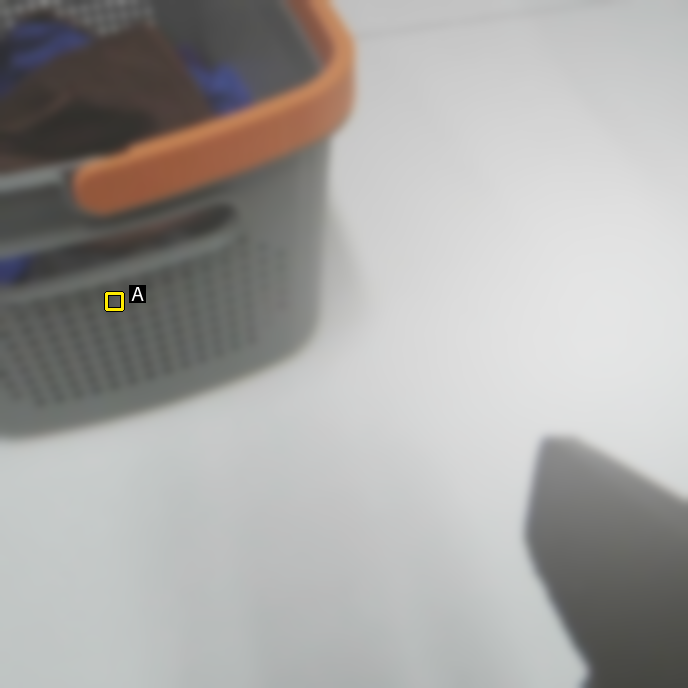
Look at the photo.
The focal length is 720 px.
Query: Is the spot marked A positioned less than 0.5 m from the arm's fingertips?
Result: Yep.
